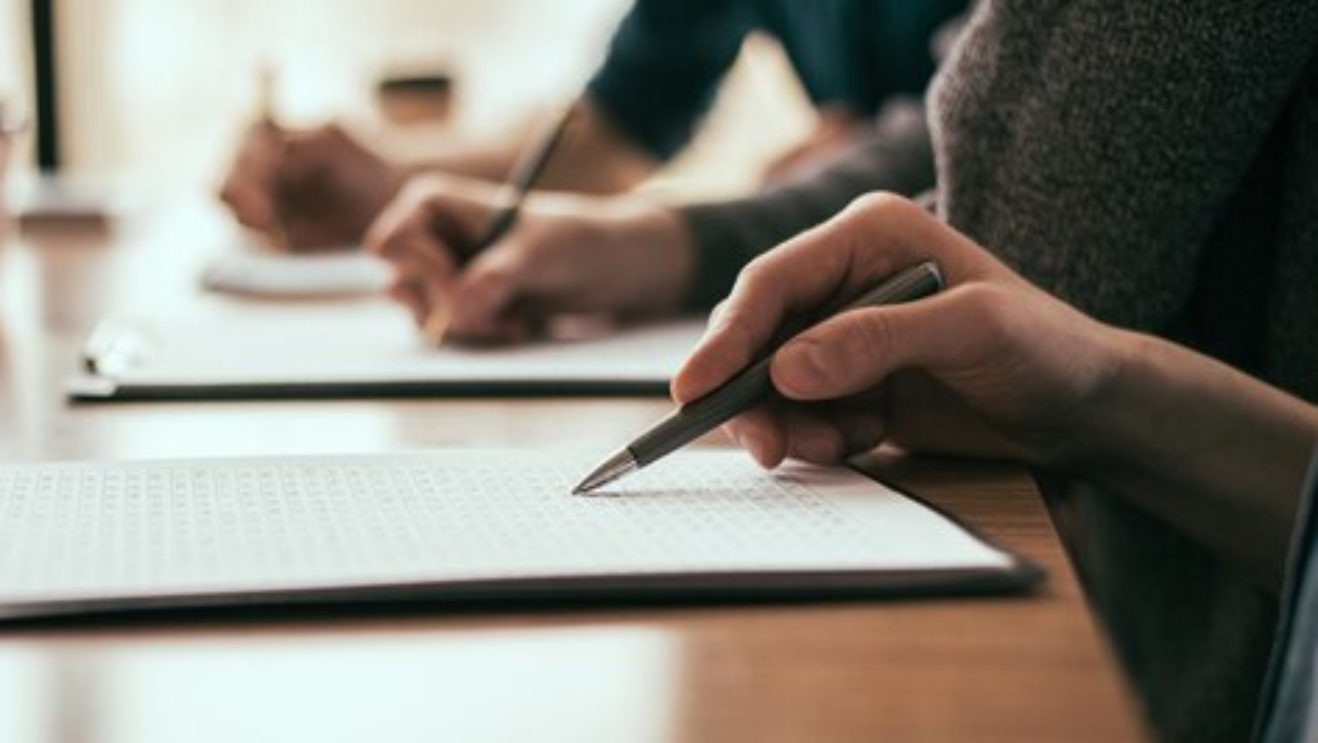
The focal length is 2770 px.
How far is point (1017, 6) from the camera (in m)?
0.971
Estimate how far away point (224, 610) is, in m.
0.746
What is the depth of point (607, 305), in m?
1.228
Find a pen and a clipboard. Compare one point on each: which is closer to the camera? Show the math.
Pen: at (741, 389), depth: about 87.0 cm
Clipboard: at (386, 537), depth: about 78.8 cm
Depths: 78.8 < 87.0
Closer to the camera: clipboard
